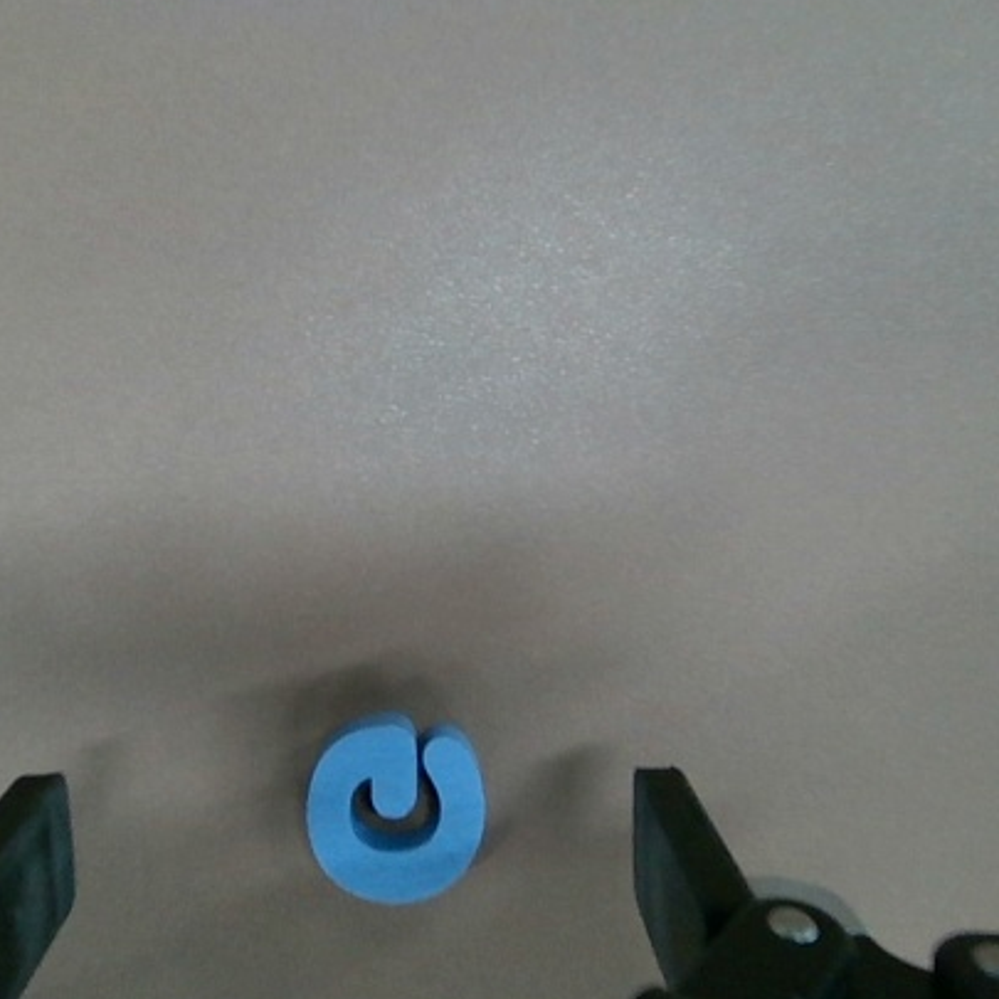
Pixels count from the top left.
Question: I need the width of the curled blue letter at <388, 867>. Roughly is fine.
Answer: About 3 cm across.

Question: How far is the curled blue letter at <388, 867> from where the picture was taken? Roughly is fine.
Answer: It's about 16 cm away.

